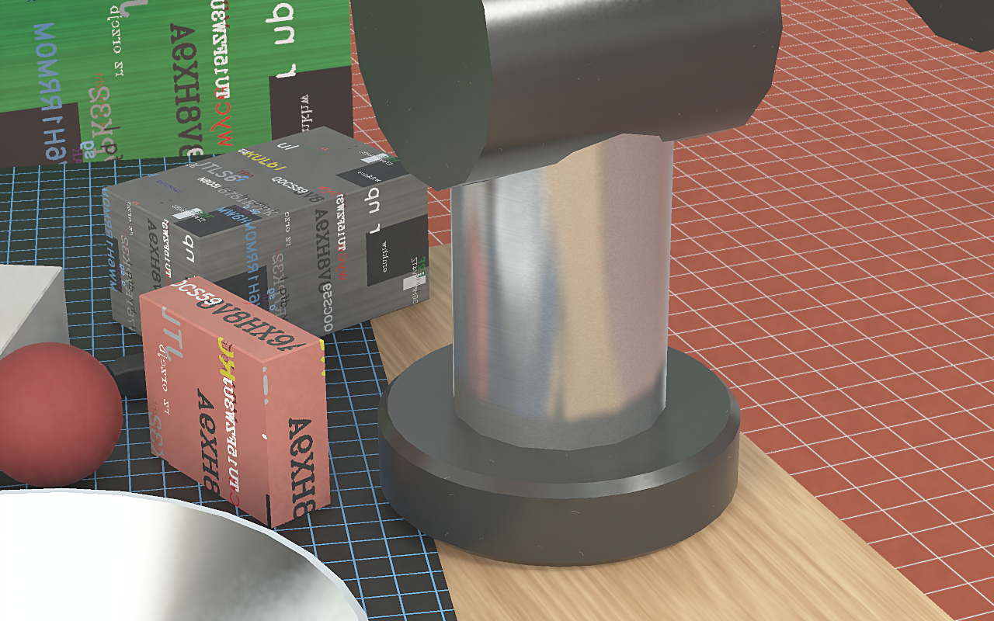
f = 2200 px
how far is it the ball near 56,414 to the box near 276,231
15.8 centimetres
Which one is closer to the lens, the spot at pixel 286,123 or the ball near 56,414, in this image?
The ball near 56,414 is in front.
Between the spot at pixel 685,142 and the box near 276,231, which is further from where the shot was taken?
My answer is the spot at pixel 685,142.
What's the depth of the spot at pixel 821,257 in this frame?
Around 261.1 centimetres.
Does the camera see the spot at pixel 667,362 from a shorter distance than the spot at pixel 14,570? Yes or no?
No
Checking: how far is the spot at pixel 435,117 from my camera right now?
Its depth is about 76.5 centimetres.
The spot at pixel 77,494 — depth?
Roughly 76.9 centimetres from the viewpoint.
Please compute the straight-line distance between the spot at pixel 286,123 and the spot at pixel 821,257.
Looks like 137.4 centimetres.
